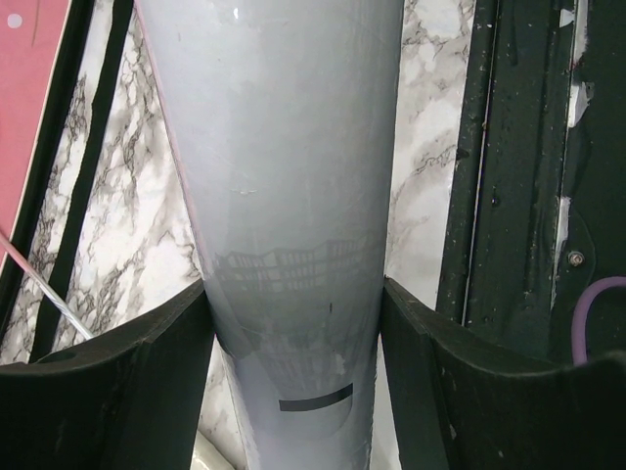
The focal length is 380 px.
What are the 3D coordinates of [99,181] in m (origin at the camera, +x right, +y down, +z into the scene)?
(-0.215, -0.058, 0.378)

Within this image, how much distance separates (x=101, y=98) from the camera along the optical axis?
0.39 m

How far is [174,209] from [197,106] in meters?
0.30

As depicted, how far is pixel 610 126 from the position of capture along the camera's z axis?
30.6 cm

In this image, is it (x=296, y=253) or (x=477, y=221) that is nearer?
(x=296, y=253)

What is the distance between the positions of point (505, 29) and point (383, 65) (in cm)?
32.0

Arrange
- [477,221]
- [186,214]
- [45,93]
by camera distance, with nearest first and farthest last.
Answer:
[477,221]
[186,214]
[45,93]

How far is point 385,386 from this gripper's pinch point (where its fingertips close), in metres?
0.21

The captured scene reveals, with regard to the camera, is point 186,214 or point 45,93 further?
point 45,93

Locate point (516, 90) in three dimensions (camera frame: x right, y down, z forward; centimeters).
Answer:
(17.2, -12.8, 32.5)

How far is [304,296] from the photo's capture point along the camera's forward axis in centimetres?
10.4

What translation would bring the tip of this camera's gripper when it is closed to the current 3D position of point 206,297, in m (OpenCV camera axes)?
(-0.030, 0.000, -0.021)

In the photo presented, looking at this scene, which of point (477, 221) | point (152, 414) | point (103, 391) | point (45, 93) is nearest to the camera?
point (103, 391)

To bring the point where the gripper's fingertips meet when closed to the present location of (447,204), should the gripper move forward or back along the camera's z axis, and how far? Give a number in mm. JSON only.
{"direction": "forward", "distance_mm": 174}

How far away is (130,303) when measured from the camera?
14.18 inches

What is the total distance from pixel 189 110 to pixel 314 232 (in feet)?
0.13

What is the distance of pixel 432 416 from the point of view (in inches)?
3.17

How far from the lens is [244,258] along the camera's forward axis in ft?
0.33

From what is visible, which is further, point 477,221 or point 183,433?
point 477,221

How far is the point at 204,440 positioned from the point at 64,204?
267 millimetres

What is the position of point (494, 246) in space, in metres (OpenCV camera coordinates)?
(0.148, 0.005, 0.316)

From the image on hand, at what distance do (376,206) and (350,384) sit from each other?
0.209ft

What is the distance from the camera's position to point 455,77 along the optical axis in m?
0.33

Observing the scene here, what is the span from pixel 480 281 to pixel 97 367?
11.98 inches

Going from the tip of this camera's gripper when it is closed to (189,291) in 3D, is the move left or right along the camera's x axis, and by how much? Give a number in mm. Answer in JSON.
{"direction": "left", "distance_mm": 36}

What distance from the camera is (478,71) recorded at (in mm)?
332

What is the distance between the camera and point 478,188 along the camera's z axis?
0.32 metres
